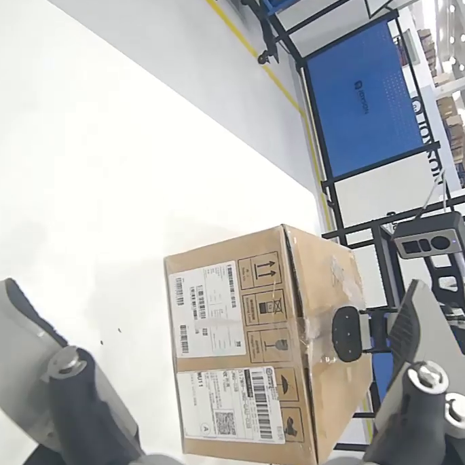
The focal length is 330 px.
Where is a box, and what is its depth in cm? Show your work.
Location: (263, 385)
Edges: (258, 232), (283, 463)
Size in pixels = √((283 - 258)² + (463 - 232)²) = 232 px
Actual size ≈ 23.1 cm
Depth = focal length · actual size / size in pixels = 330 · 23.1 / 232 = 32.9 cm
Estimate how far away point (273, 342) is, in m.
0.325
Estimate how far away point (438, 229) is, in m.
0.320
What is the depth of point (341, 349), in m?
0.343
